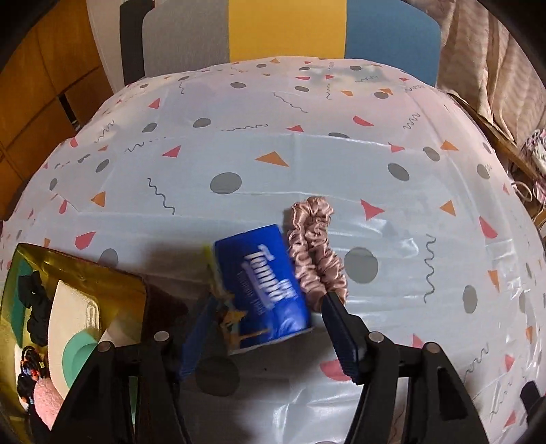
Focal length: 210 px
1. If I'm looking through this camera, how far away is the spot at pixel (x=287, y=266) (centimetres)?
12.9 cm
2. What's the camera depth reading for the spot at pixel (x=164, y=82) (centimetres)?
38.4 cm
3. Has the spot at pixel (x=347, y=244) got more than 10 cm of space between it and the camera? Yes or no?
yes
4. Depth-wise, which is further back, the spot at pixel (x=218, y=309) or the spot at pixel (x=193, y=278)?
the spot at pixel (x=193, y=278)
